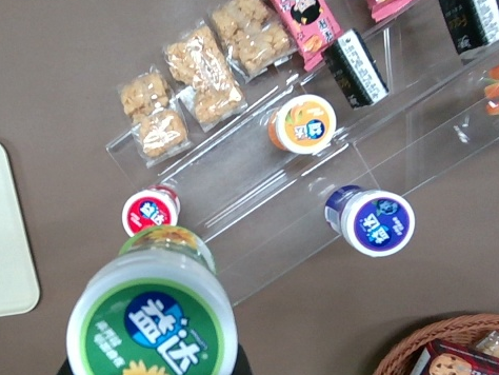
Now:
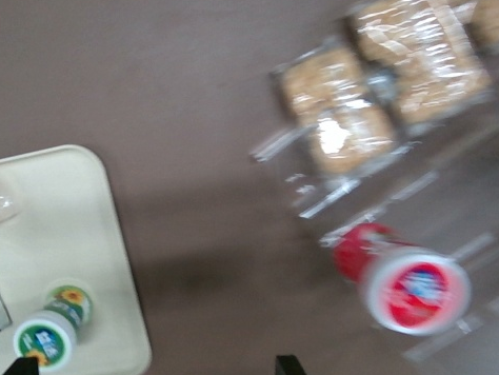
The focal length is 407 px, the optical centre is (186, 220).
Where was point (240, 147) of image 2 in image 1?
[100, 141]
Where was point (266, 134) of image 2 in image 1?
[118, 132]
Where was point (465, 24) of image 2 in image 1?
[229, 59]
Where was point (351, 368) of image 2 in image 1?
hidden
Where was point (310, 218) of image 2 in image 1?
hidden
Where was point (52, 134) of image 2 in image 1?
out of view
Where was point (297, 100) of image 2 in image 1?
[126, 107]
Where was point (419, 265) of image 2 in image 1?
[146, 198]
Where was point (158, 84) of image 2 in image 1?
[44, 96]
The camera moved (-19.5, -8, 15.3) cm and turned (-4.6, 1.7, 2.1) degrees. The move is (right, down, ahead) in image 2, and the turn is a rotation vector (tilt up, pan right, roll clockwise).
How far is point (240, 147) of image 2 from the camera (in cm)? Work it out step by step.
In image 1: (100, 141)
Lens distortion: small
Without the rotation = (100, 141) rotated by (4.6, -1.7, -2.1) degrees = (82, 109)
Shift in x = 82 - 240 = -158 px
Pixels from centre = 82 - 186 = -104 px
Depth = (focal length * move right - pixels from centre * move ahead) / shift = (407 * (-19.5) - (-104) * 15.3) / (-158) = (-7936.5 - (-1591.2)) / (-158) = -6345.3 / (-158) = 40.2 cm
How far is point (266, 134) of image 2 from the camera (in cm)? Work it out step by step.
In image 1: (118, 132)
Lens distortion: small
Without the rotation = (118, 132) rotated by (4.6, -1.7, -2.1) degrees = (100, 99)
Shift in x = 100 - 266 = -166 px
Pixels from centre = 100 - 186 = -86 px
Depth = (focal length * move right - pixels from centre * move ahead) / shift = (407 * (-19.5) - (-86) * 15.3) / (-166) = (-7936.5 - (-1315.8)) / (-166) = -6620.7 / (-166) = 39.9 cm
